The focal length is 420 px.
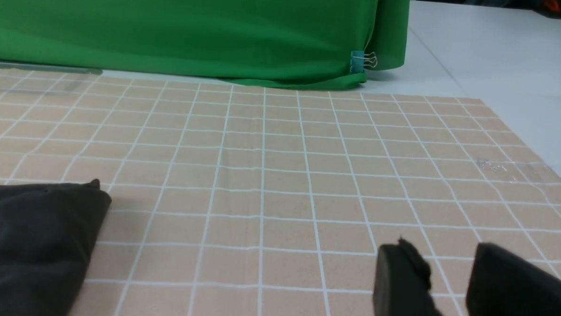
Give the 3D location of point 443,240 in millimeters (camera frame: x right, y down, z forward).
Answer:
(139, 70, 362)

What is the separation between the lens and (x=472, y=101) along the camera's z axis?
2.028ft

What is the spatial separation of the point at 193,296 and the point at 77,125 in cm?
29.0

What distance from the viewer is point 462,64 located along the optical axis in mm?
756

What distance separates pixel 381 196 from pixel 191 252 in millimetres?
188

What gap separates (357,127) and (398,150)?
2.55 inches

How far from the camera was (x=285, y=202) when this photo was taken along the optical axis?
0.391 meters

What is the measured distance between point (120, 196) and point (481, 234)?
1.050 feet

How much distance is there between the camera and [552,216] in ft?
1.308

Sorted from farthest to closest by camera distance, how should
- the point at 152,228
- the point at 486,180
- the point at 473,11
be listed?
the point at 473,11 > the point at 486,180 > the point at 152,228

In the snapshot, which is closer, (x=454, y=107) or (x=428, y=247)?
(x=428, y=247)

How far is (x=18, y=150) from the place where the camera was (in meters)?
0.435

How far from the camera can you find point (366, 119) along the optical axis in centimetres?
54.6

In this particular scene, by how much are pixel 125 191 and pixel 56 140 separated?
0.128 meters

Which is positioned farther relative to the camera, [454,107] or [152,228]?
[454,107]

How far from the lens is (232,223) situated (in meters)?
0.363

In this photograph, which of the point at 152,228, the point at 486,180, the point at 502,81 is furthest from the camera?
the point at 502,81

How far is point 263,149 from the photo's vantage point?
470 millimetres

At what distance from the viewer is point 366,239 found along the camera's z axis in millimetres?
356

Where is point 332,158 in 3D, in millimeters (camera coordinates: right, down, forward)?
(57, 1, 462)

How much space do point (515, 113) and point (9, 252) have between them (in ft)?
1.979

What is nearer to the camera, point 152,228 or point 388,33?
point 152,228

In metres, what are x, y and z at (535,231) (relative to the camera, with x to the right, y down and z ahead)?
(0.227, 0.065, 0.379)
